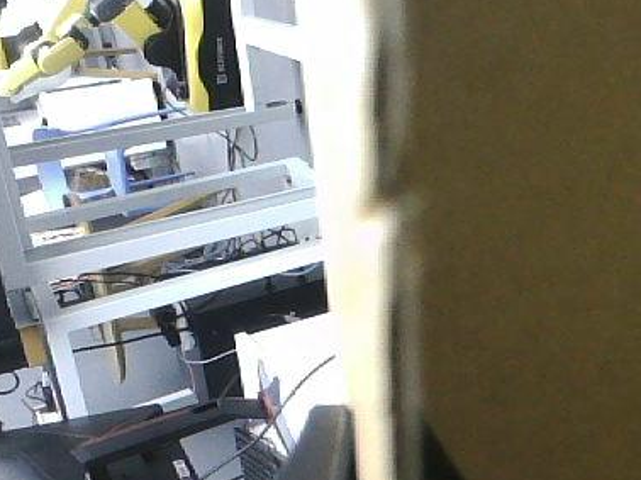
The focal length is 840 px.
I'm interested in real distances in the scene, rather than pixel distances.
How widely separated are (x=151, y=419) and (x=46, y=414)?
16.78 inches

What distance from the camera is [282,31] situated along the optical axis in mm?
2531

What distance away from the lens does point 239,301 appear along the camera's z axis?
2.147 m

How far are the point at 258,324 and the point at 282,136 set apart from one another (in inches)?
39.70

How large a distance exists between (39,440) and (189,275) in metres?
0.516

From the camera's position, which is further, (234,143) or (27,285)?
(234,143)

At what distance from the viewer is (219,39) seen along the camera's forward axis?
3032 millimetres

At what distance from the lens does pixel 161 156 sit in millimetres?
3608

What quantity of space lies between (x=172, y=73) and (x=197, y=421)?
6.530ft

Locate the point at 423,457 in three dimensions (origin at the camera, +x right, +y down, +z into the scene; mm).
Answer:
(12, 26, 98)

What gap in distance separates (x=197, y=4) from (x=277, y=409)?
5.897ft

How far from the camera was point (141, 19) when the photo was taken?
130.89 inches

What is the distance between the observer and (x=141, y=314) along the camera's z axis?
2301 millimetres

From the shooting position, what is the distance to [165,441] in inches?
66.08

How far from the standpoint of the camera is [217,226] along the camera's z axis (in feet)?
6.969

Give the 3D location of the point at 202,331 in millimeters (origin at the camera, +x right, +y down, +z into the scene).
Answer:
(-293, 230, 2111)

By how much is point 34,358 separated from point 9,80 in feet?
5.314

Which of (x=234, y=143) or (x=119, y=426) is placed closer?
(x=119, y=426)

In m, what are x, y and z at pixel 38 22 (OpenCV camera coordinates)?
(-1.055, -0.815, 3.232)

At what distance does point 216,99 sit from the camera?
123.83 inches

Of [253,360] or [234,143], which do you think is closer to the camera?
[253,360]
